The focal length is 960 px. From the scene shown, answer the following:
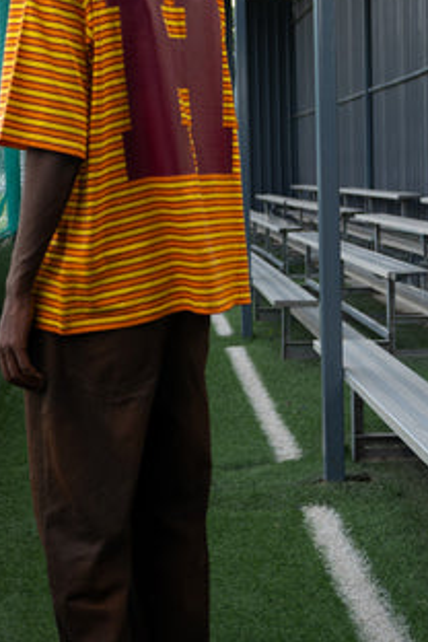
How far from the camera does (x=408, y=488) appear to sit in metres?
3.75

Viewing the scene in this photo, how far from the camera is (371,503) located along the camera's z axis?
11.7ft

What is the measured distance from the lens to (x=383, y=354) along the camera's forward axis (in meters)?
4.11

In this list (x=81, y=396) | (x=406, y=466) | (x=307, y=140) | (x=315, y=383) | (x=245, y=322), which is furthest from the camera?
(x=307, y=140)

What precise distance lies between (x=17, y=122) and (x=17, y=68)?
9 cm

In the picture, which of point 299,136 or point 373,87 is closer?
point 373,87

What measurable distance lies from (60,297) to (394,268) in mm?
4789

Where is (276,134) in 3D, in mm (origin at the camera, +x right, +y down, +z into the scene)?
(1345, -4020, 20605)

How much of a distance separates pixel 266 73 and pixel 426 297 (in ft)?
48.0

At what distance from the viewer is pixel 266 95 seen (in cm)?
2054

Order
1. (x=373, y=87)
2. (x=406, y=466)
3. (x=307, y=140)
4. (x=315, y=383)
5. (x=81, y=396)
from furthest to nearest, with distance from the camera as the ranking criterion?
(x=307, y=140) → (x=373, y=87) → (x=315, y=383) → (x=406, y=466) → (x=81, y=396)

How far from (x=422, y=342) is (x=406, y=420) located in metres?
3.95

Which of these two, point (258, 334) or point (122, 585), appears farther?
point (258, 334)

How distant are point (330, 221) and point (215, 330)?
3904 millimetres

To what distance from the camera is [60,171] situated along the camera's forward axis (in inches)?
61.8

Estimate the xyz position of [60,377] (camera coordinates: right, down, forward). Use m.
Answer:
(-0.26, 0.09, 1.65)

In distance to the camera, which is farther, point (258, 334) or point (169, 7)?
point (258, 334)

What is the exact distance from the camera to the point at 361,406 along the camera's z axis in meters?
4.01

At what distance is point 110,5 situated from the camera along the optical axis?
1572 mm

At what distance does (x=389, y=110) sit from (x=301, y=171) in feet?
23.7

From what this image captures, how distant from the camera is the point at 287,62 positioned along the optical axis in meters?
20.7

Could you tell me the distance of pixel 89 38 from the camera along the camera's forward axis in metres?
1.57

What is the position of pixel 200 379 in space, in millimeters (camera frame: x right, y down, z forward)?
(-27, 106, 1818)
